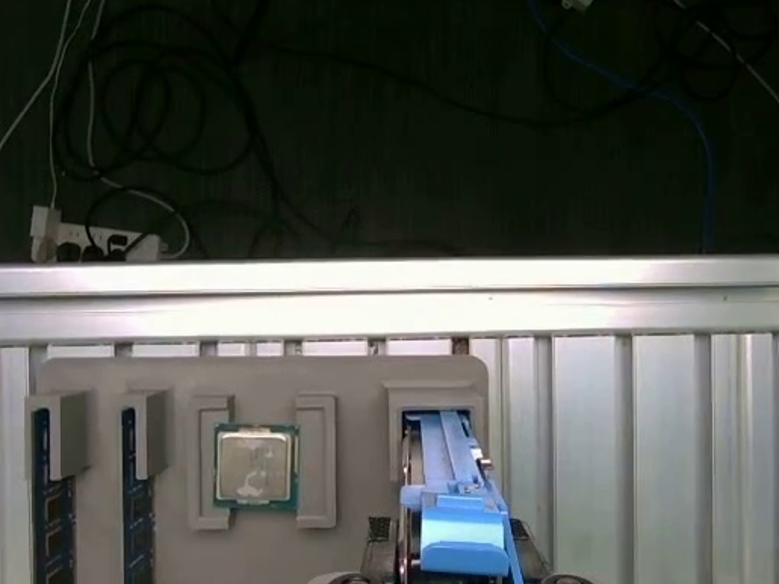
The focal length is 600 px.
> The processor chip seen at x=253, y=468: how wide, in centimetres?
Roughly 3.6 cm.
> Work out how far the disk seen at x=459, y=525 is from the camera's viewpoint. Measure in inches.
5.0 in, roughly.
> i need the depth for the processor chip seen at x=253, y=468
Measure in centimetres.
The camera is 26.4 cm from the processor chip seen at x=253, y=468.
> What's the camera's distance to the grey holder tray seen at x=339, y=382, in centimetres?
Around 27.9 cm.
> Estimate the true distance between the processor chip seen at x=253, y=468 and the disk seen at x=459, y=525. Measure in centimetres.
Roughly 16.0 cm in a straight line.
